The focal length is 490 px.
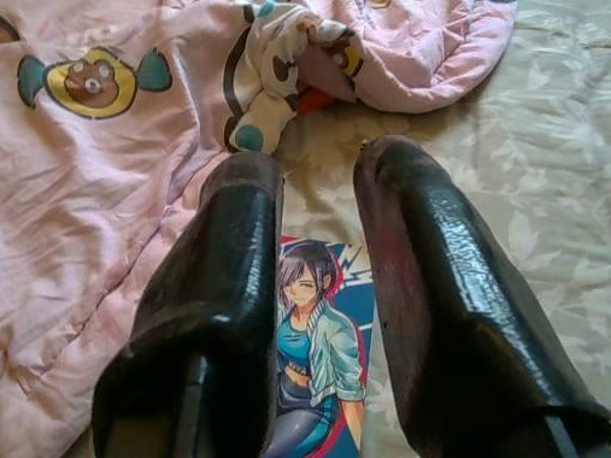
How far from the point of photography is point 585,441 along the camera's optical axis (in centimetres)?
6.6

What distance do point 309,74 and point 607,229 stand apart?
0.976ft

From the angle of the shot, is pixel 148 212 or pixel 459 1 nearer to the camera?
pixel 148 212

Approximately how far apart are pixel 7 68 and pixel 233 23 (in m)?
0.201

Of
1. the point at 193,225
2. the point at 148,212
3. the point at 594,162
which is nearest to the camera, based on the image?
the point at 193,225

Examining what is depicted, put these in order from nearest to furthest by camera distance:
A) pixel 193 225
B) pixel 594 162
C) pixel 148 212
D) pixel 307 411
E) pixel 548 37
pixel 193 225
pixel 307 411
pixel 148 212
pixel 594 162
pixel 548 37

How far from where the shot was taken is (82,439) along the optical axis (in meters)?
0.308

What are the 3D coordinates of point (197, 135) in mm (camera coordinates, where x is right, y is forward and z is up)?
(-94, 411, 80)

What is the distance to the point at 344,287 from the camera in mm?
365

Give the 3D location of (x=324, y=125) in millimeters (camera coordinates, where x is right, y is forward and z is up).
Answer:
(18, 463, 100)

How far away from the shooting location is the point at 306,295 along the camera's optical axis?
1.183ft

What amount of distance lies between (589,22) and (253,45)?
0.437 metres

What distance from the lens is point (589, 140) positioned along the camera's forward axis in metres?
0.466

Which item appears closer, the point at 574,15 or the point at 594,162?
the point at 594,162

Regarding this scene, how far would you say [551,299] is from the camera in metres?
0.370

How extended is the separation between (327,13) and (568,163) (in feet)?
0.989

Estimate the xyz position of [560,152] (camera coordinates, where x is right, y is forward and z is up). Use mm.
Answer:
(247, 456, 74)

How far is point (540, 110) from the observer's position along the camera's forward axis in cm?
48.8

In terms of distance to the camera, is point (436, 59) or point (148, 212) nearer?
point (148, 212)

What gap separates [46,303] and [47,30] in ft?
1.047

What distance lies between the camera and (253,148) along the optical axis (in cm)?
41.9

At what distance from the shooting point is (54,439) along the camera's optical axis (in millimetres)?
293

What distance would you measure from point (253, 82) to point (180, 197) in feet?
0.409
